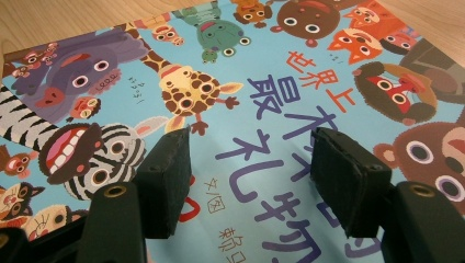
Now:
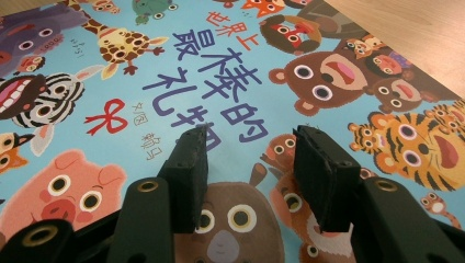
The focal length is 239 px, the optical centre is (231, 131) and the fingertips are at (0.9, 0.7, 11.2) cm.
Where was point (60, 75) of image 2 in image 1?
[118, 126]
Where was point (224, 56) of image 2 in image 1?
[313, 118]
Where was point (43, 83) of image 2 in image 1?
[98, 137]
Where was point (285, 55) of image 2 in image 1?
[392, 124]
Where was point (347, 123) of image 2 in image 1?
out of view
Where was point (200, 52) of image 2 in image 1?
[283, 109]
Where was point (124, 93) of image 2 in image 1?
[193, 162]
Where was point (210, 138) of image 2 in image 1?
[306, 246]
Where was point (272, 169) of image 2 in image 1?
out of view
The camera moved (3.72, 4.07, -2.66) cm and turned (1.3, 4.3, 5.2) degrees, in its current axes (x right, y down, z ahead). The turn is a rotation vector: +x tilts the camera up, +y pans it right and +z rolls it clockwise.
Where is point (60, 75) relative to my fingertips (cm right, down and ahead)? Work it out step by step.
Same point in image 1: (118, 126)
Lens distortion: small
Without the rotation = (118, 126) rotated by (-1.3, -4.3, -5.2) degrees = (95, 143)
Disparity in y = 143 - 75 = 68 px
Pixels from centre = 143 - 131 = 12 px
Depth = (focal length × move down - pixels from centre × move ahead) / disparity = (239 × 4.07 - 12 × (-2.66)) / 68 = (972.73 - (-31.92)) / 68 = 1004.65 / 68 = 14.8 cm
Right of the camera = (x - centre x) × depth / focal length = (60 - 231) × 14.8 / 239 = -10.6 cm
Down from the camera = (y - centre y) × depth / focal length = (75 - 131) × 14.8 / 239 = -3.5 cm
Offset = (right, down, depth) - fingertips = (-10.6, -3.5, 14.8) - (0.9, 0.7, 11.2) = (-11.5, -4.2, 3.6) cm
Would the fingertips close on that exact spot? no
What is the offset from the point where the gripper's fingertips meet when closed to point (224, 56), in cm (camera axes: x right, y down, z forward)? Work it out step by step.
Same point in image 1: (313, 118)
Lens distortion: small
Without the rotation = (313, 118) rotated by (-1.3, -4.3, -5.2) degrees = (292, 117)
Disparity in x = 292 - 224 = 68 px
Pixels from centre = 292 - 231 = 61 px
Depth = (focal length × move right - pixels from centre × move ahead) / disparity = (239 × 3.72 - 61 × (-2.66)) / 68 = (889.08 - (-162.26)) / 68 = 1051.34 / 68 = 15.5 cm
Right of the camera = (x - centre x) × depth / focal length = (224 - 231) × 15.5 / 239 = -0.5 cm
Down from the camera = (y - centre y) × depth / focal length = (56 - 131) × 15.5 / 239 = -4.9 cm
Offset = (right, down, depth) - fingertips = (-0.5, -4.9, 15.5) - (0.9, 0.7, 11.2) = (-1.4, -5.6, 4.3) cm
Would the fingertips close on that exact spot? no
